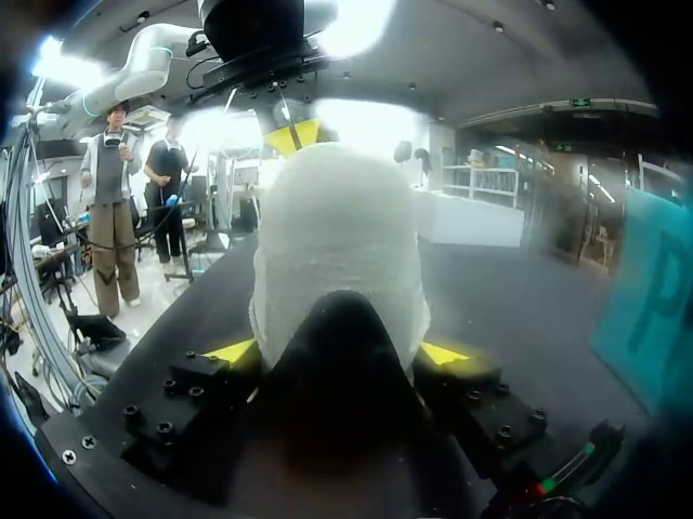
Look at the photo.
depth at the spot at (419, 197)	49.1 centimeters
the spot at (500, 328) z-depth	16.2 centimeters
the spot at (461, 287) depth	24.3 centimeters
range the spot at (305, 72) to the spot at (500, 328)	27.3 centimeters
